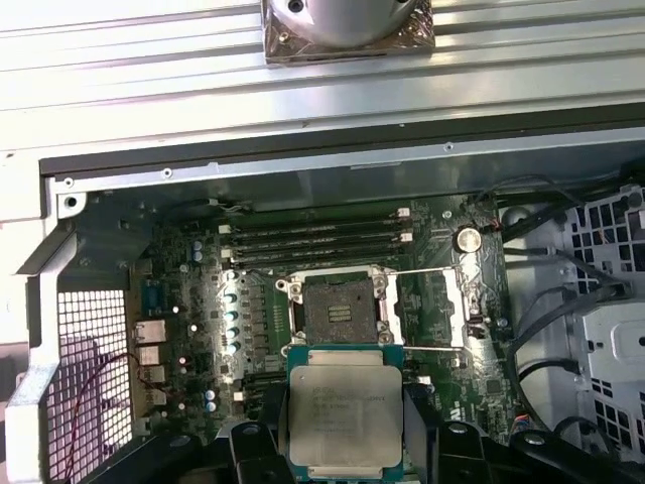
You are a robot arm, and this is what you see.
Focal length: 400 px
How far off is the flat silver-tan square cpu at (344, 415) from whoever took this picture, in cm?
15.5 cm
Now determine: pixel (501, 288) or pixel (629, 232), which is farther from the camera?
pixel (501, 288)
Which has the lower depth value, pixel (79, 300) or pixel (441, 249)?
pixel (79, 300)
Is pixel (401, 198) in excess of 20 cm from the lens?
yes
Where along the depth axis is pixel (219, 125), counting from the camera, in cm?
37.8 cm
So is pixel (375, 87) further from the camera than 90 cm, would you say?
no
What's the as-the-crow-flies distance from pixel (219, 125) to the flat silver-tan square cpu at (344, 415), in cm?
30.5 cm
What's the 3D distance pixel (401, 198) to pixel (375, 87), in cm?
11.7 cm
